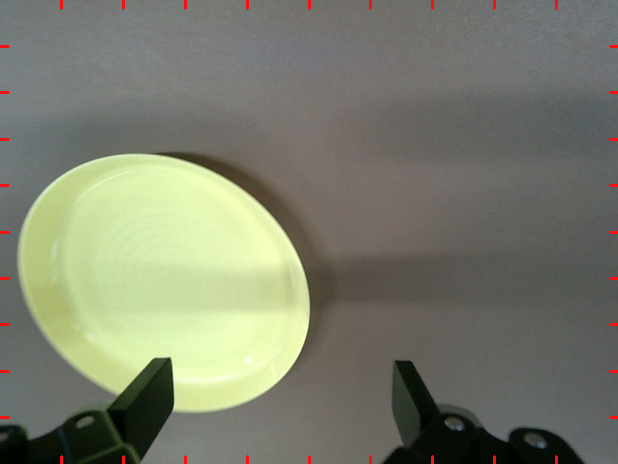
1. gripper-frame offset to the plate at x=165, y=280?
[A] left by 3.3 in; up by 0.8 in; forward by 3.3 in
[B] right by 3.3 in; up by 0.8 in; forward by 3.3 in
[A] left by 3.3 in; up by 0.8 in; forward by 3.3 in
